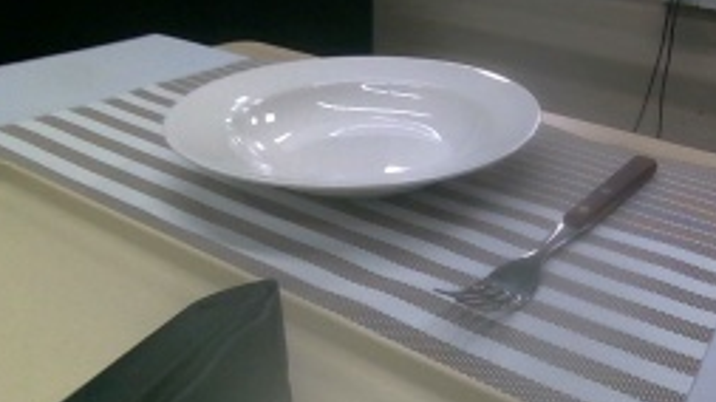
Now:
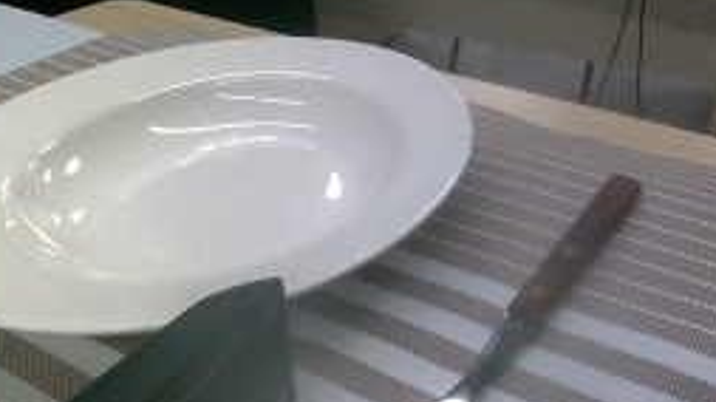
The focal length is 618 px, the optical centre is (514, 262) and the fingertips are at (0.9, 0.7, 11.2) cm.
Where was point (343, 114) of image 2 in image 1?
[446, 106]
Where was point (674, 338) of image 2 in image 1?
[677, 244]
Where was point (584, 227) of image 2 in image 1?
[617, 179]
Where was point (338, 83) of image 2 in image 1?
[444, 86]
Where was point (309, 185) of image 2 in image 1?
[421, 146]
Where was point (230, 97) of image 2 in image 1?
[371, 90]
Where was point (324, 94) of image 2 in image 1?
[433, 93]
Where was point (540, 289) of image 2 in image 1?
[586, 208]
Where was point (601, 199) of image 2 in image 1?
[629, 166]
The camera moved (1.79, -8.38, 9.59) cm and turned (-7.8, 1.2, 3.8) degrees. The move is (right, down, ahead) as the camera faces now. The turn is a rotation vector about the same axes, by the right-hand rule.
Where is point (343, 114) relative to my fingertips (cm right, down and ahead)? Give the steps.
Same point in image 1: (446, 106)
Lens distortion: small
With the camera's turn undone = (446, 106) rotated by (7.8, -1.2, -3.8) degrees = (416, 18)
Disparity in y = 18 − 114 = -96 px
Pixels from centre = 18 − 262 = -244 px
Depth = (focal length × move down − pixels from centre × move ahead) / disparity = (618 × (-8.38) − (-244) × 9.59) / (-96) = (-5178.84 − (-2339.96)) / (-96) = -2838.88 / (-96) = 29.6 cm
Right of the camera = (x − centre x) × depth / focal length = (343 − 514) × 29.6 / 618 = -8.2 cm
Down from the camera = (y − centre y) × depth / focal length = (114 − 262) × 29.6 / 618 = -7.1 cm
Offset = (right, down, depth) − fingertips = (-8.2, -7.1, 29.6) − (0.9, 0.7, 11.2) = (-9.1, -7.8, 18.4) cm
Between the fingers? no
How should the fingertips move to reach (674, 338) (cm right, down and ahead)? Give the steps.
Same point in image 1: (677, 244)
Lens distortion: small
With the camera's turn undone = (677, 244) rotated by (7.8, -1.2, -3.8) degrees = (661, 149)
Disparity in y = 149 − 338 = -189 px
Pixels from centre = 149 − 262 = -113 px
Depth = (focal length × move down − pixels from centre × move ahead) / disparity = (618 × (-8.38) − (-113) × 9.59) / (-189) = (-5178.84 − (-1083.67)) / (-189) = -4095.17 / (-189) = 21.7 cm
Right of the camera = (x − centre x) × depth / focal length = (674 − 514) × 21.7 / 618 = 5.6 cm
Down from the camera = (y − centre y) × depth / focal length = (338 − 262) × 21.7 / 618 = 2.7 cm
Offset = (right, down, depth) − fingertips = (5.6, 2.7, 21.7) − (0.9, 0.7, 11.2) = (4.7, 2.0, 10.5) cm
Between the fingers? no
